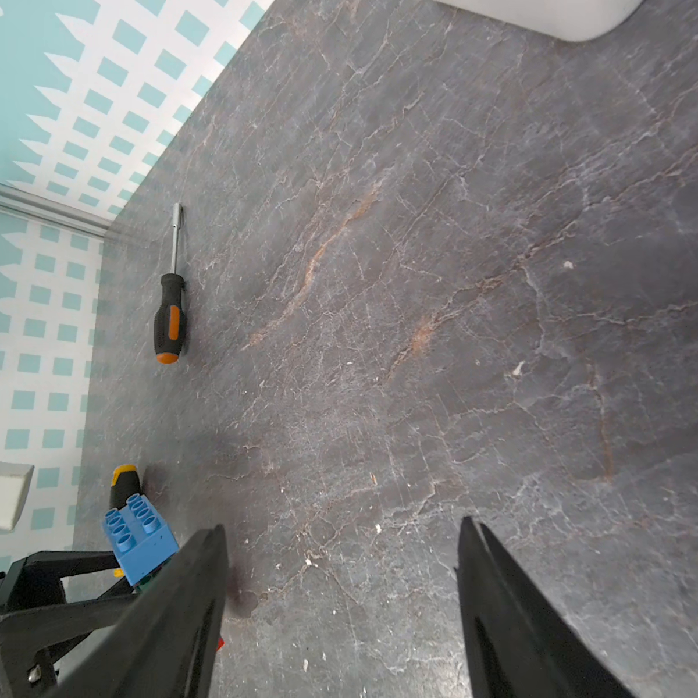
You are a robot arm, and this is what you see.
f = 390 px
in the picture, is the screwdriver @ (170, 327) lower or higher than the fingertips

Higher.

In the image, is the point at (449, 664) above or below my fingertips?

Below.

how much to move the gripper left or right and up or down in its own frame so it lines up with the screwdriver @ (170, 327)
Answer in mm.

Left: 181 millimetres, down: 91 millimetres.

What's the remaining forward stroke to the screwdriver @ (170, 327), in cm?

About 31.9 centimetres.

